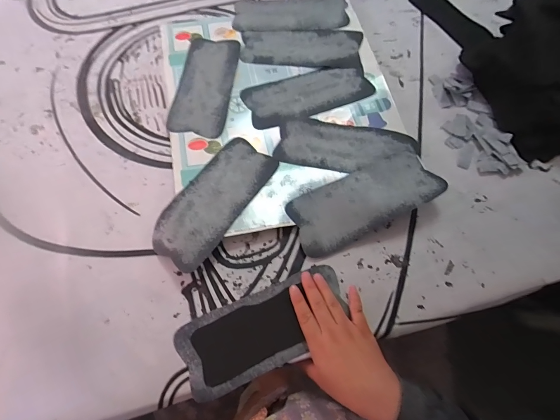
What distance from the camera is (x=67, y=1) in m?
0.693

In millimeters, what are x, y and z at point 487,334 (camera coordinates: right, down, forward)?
(742, 445, 1158)

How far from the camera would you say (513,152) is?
545mm

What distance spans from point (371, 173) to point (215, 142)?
26.2 centimetres

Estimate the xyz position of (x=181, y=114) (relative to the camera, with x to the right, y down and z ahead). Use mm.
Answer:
(-169, -164, 555)

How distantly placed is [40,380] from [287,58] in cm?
64.2

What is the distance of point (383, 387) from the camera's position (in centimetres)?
36.4

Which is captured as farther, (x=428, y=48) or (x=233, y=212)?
(x=428, y=48)

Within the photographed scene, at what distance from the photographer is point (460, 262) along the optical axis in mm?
474

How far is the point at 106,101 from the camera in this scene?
58.3cm

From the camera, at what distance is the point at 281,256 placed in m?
0.478

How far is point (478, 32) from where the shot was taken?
0.661 m

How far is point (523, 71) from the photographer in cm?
58.7

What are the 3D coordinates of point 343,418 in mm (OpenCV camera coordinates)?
(79, 258, 401)

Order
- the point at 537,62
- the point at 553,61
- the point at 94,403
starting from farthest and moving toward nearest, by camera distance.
the point at 553,61 > the point at 537,62 > the point at 94,403

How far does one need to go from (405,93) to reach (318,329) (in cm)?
45.2

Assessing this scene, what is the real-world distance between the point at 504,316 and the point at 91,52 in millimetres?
1369

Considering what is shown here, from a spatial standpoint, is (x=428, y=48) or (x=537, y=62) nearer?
(x=537, y=62)

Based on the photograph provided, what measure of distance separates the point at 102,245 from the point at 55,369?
0.541ft

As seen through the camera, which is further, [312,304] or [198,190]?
[198,190]

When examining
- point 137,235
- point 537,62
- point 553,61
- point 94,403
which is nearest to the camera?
point 94,403

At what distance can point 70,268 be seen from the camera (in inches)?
18.00

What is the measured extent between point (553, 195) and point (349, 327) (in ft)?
1.340
